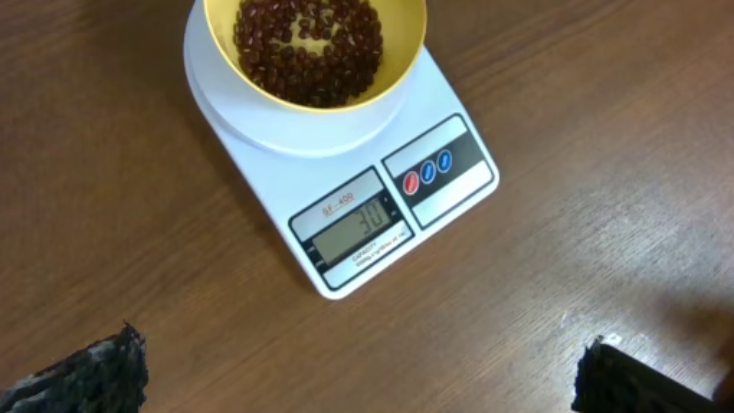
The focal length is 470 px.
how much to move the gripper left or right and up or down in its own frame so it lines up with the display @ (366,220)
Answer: 0.2 centimetres left / 7.6 centimetres down.
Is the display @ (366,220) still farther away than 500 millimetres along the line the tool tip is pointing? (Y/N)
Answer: N
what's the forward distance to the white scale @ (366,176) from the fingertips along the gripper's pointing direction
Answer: About 21.3 centimetres.
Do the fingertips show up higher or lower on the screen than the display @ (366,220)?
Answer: Lower.
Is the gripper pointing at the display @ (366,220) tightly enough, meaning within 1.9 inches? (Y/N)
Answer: N
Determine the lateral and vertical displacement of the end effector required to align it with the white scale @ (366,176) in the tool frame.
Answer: 0.2 centimetres left / 4.9 centimetres down.
